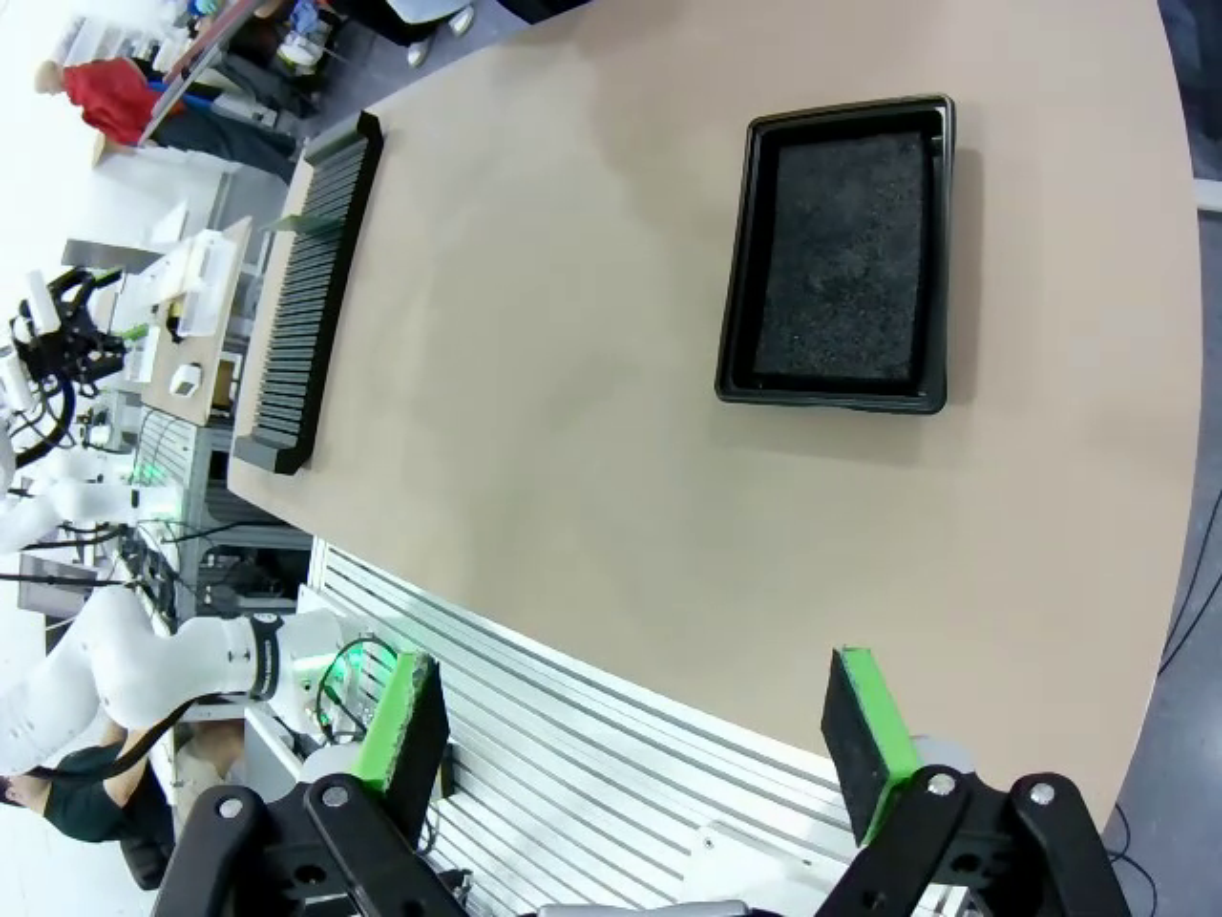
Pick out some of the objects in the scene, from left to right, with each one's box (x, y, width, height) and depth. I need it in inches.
black slotted rack: [235, 113, 149, 363]; 32.4 in
black plastic tray: [716, 96, 239, 319]; 12.9 in

